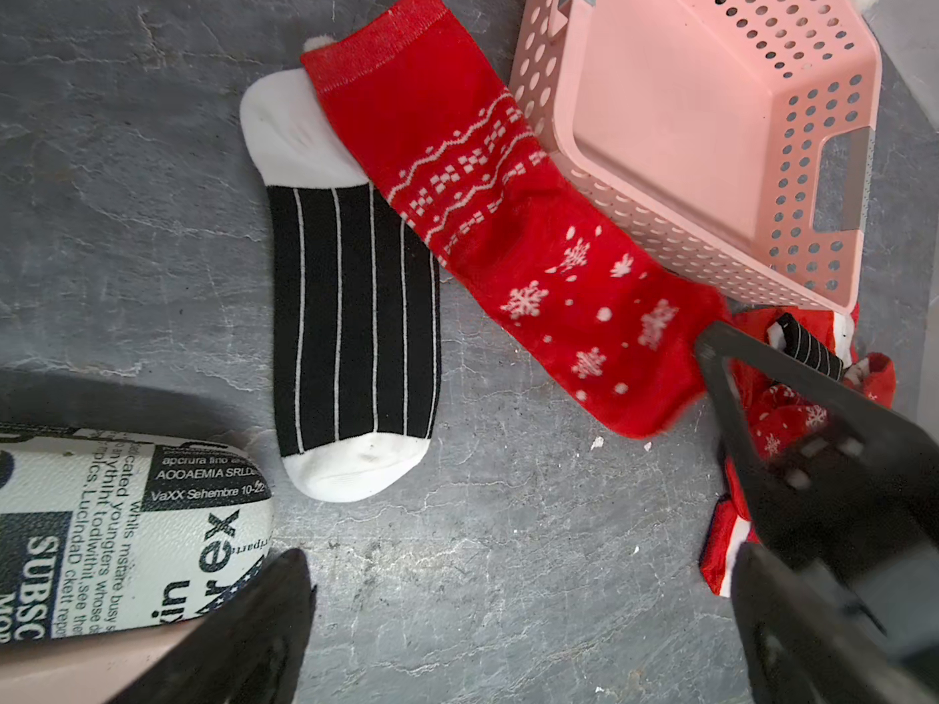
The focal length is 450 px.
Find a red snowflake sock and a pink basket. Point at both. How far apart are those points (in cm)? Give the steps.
Red snowflake sock: pixel (606, 317), depth ≈ 20.7 cm
Pink basket: pixel (686, 86), depth ≈ 35.0 cm
Offset across the image ≈ 19.3 cm
Depth offset = 35.0 − 20.7 = 14.3 cm
Total distance = √(offset across the image² + depth offset²) = √(19.3² + 14.3²) = 24.0 cm
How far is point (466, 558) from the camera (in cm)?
25.9
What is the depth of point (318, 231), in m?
0.207
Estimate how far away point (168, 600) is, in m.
0.159
